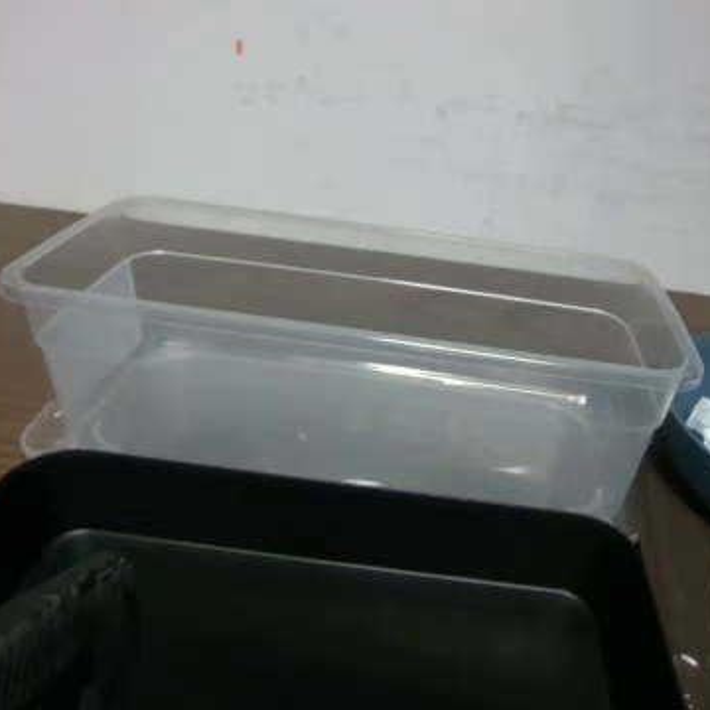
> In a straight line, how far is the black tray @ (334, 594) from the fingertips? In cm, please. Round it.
20 centimetres
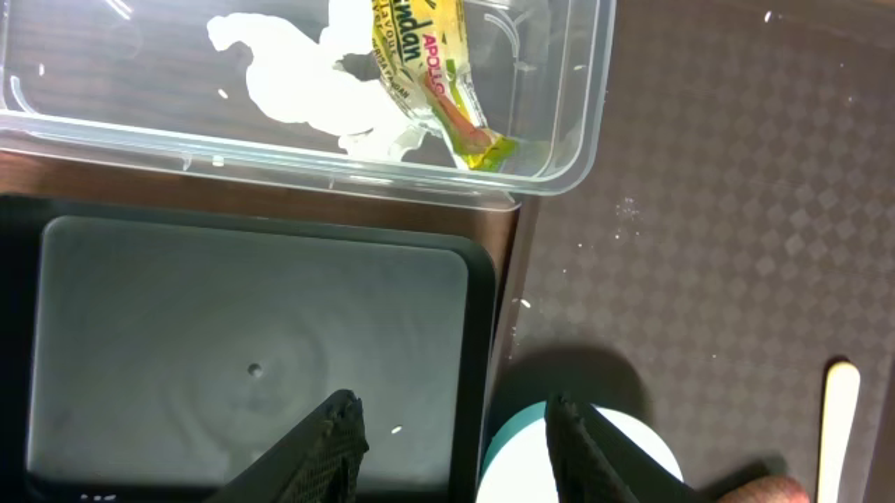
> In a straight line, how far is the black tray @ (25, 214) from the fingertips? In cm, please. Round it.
27 centimetres
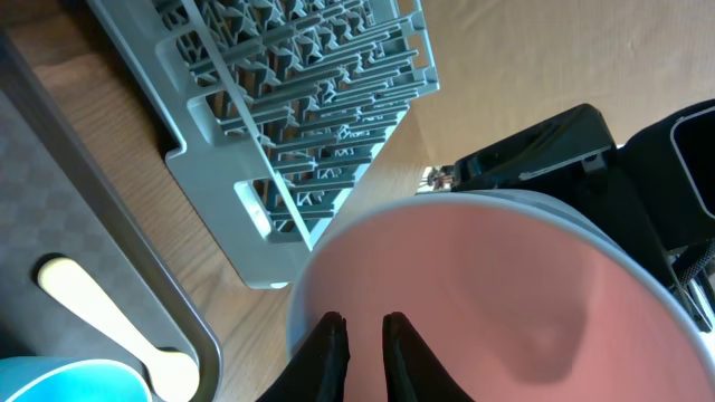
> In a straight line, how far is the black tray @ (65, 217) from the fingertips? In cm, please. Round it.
24 centimetres
